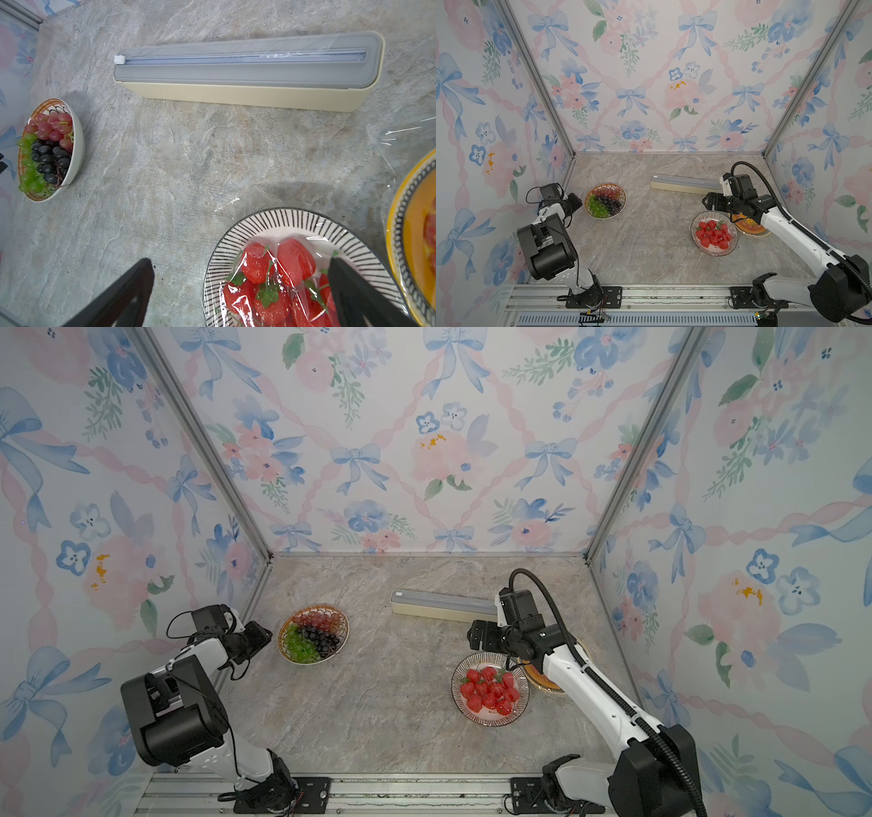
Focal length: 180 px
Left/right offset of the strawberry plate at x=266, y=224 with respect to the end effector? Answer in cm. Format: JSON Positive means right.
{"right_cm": 2.5}

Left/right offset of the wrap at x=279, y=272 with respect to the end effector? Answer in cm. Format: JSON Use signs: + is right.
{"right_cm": 3.7}

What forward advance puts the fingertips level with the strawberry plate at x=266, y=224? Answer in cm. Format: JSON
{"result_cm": 10.6}

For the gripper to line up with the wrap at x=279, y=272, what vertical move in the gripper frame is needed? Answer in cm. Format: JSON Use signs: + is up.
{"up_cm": -9.8}

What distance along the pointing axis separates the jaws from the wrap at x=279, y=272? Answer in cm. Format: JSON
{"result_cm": 6.6}

